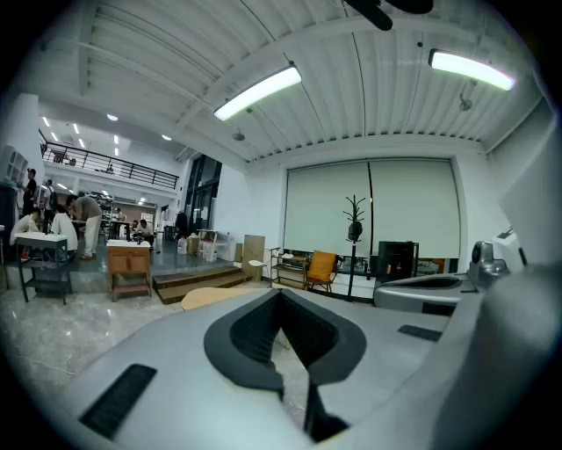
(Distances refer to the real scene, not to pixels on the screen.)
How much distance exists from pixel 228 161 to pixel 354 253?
327.0 cm

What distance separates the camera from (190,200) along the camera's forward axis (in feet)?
14.36

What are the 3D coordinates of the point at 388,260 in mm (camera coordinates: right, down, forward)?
(1692, 563, 1687)

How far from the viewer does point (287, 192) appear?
3044 millimetres

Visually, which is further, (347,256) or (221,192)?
(221,192)

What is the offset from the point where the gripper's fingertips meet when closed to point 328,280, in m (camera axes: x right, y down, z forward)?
(0.777, 0.852, 1.851)

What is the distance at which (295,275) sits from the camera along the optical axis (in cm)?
255.3

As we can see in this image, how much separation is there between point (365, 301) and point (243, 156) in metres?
4.08

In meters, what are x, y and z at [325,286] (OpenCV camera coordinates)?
(0.829, 1.126, 2.221)

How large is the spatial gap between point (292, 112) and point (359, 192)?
181.6cm

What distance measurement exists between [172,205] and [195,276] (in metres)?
3.79

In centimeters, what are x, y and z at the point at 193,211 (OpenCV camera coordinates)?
(-315.6, -48.1, 434.4)

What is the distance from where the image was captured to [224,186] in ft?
12.87

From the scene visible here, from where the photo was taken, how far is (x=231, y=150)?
2.82m

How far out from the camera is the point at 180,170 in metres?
4.28

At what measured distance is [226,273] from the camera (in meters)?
2.66

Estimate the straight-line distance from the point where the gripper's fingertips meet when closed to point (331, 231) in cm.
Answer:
254.3

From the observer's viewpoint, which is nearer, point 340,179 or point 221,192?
point 340,179

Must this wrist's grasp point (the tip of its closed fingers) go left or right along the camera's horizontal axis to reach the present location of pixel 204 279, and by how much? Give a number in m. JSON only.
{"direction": "left", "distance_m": 1.425}

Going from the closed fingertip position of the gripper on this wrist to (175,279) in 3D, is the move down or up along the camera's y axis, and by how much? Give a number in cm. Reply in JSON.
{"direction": "down", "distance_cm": 86.6}

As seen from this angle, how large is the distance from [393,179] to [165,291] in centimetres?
425.1

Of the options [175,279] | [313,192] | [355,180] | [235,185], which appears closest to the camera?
[175,279]

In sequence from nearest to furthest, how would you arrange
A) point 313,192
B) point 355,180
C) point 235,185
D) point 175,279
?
point 175,279, point 355,180, point 313,192, point 235,185

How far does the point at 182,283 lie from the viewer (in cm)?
181.8

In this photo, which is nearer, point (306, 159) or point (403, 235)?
point (403, 235)

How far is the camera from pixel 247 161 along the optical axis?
131.58 inches

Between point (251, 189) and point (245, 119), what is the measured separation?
5.650ft
